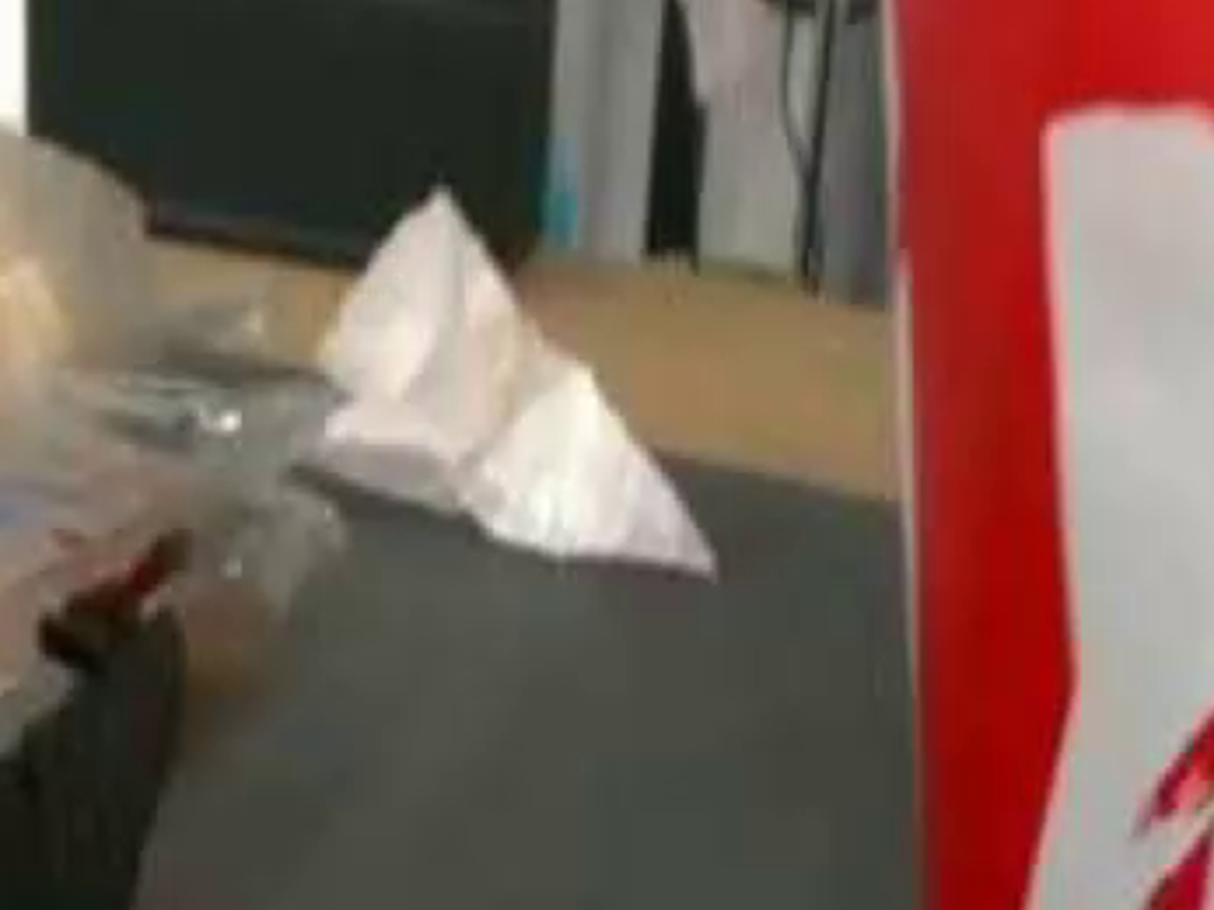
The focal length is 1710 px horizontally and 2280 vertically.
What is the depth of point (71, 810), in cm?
10.6
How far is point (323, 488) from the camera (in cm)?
47.5
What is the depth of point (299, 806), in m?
0.337
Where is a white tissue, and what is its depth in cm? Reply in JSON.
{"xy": [470, 418], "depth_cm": 47.3}
